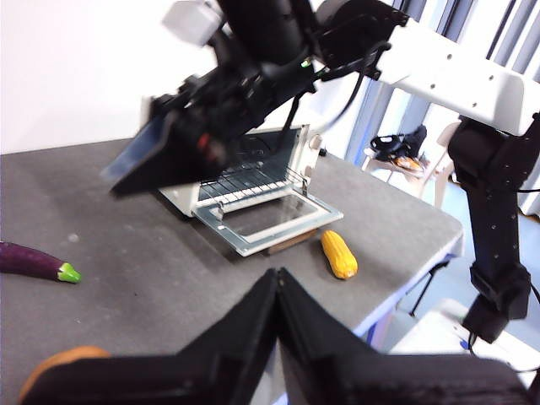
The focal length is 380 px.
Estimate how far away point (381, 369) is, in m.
0.054
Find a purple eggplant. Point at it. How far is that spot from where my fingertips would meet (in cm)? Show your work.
Where the fingertips would meet: at (279, 294), depth ≈ 12.3 cm
Purple eggplant: at (23, 261), depth ≈ 54.5 cm
Forward = object depth - fingertip depth = 54.5 - 12.3 = 42.2 cm
Right of the fingertips ≈ -35.9 cm
Down from the fingertips ≈ 5.3 cm
Total distance = √(forward² + right² + down²) = √(42.2² + (-35.9)² + 5.3²) = 55.7 cm
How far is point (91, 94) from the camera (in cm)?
89.3
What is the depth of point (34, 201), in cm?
70.8
